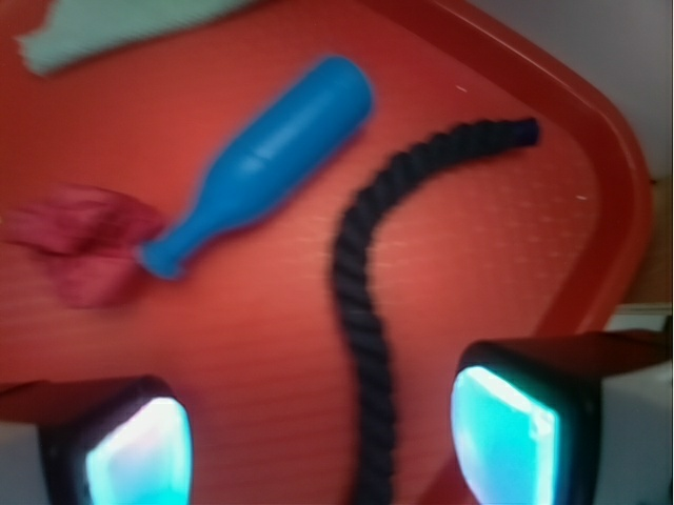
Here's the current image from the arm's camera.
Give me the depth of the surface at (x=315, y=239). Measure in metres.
The camera is 0.147 m from the surface at (x=315, y=239).
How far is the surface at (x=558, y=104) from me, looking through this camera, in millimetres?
Around 148 mm.
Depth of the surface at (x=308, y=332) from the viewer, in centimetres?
Depth: 14.2 cm.
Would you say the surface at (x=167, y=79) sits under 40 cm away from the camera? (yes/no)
Yes
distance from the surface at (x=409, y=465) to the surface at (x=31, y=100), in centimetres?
Best guess: 24.3 cm.
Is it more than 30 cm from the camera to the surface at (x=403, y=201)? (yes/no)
No
